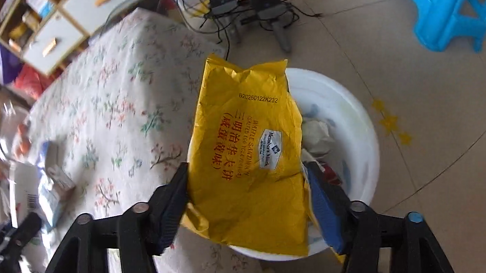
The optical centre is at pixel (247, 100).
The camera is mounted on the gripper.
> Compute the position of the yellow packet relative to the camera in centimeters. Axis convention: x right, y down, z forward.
[0.0, 1.8, 11.5]
